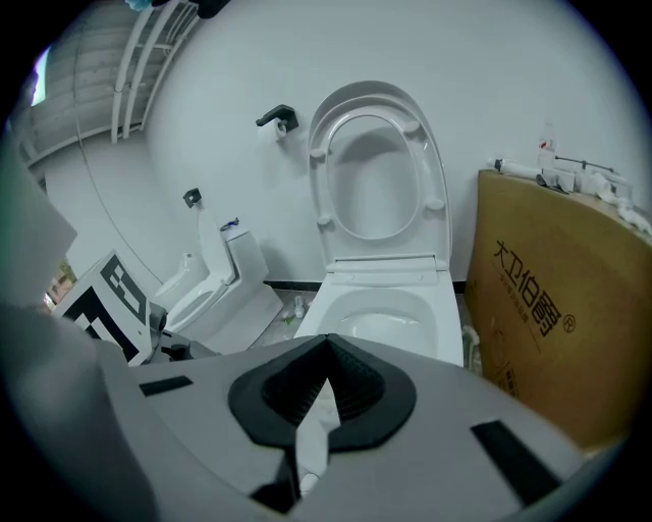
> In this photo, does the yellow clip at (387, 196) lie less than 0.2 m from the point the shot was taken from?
I can't answer that: there isn't a yellow clip in the photo.
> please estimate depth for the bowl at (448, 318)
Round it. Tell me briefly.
Approximately 0.26 m.
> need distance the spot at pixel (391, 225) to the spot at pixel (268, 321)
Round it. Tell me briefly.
They're about 0.99 m apart.
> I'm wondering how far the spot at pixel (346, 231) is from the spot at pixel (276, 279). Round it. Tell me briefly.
Approximately 1.02 m.
